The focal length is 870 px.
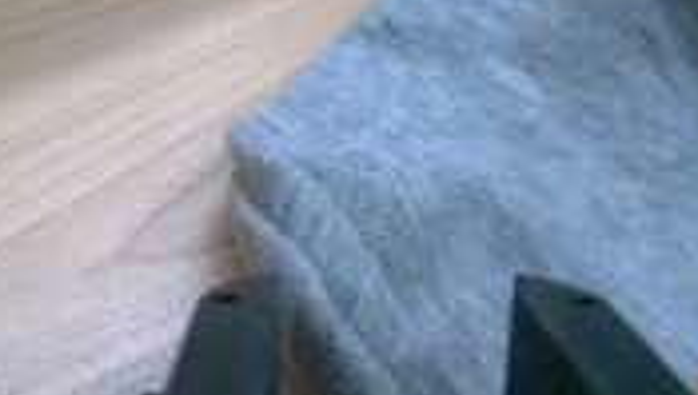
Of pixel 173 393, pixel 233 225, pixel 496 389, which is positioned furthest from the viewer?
pixel 233 225

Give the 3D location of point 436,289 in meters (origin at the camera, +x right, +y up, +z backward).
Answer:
(0.011, -0.012, -0.111)

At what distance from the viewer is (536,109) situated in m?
0.15

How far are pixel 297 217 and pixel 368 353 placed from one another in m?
0.02

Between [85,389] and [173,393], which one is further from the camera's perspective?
[85,389]

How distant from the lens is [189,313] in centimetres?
12.1

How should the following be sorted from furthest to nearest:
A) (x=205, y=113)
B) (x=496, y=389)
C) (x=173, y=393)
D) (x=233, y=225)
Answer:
(x=205, y=113), (x=233, y=225), (x=496, y=389), (x=173, y=393)

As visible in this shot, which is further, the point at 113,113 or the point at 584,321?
the point at 113,113

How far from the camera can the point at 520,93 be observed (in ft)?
0.49

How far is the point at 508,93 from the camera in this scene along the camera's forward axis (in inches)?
5.87

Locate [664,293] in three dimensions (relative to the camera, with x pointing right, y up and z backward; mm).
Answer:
(47, -14, -129)

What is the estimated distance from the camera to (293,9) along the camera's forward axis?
6.62 inches

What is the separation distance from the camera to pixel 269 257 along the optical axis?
0.11m

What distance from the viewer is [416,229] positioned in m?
0.12

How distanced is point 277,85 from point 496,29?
0.04 metres

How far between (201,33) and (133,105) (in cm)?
2.2

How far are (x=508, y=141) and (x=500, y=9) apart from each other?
0.106ft

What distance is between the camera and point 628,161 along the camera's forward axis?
0.15 metres

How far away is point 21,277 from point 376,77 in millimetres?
65

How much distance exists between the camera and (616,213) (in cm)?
13.7

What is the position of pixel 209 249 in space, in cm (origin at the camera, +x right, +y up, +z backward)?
(-2.1, -0.8, -12.7)

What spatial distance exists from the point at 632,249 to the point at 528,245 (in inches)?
0.75

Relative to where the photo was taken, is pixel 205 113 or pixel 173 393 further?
pixel 205 113
